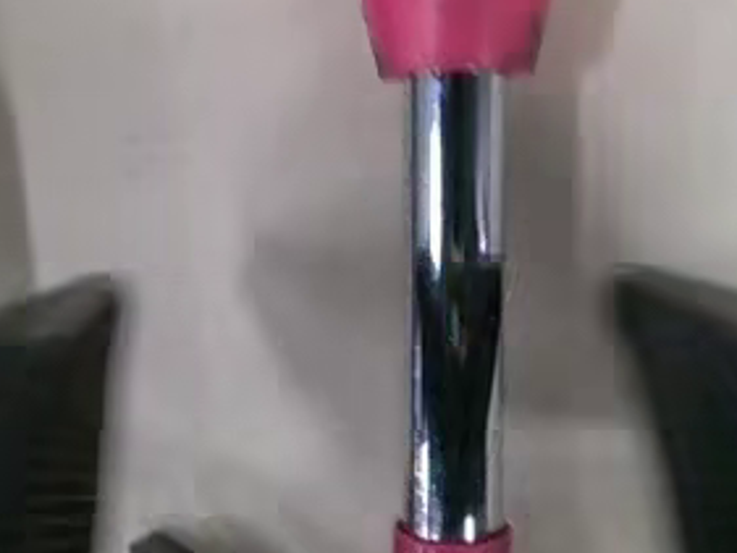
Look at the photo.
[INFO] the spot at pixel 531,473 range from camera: 4 inches.
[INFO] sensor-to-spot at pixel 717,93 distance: 4 inches.
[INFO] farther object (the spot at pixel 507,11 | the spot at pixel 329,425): The spot at pixel 329,425.
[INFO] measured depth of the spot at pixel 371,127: 4 inches.
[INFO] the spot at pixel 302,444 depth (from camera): 5 inches.
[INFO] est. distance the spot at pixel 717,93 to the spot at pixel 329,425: 2 inches.
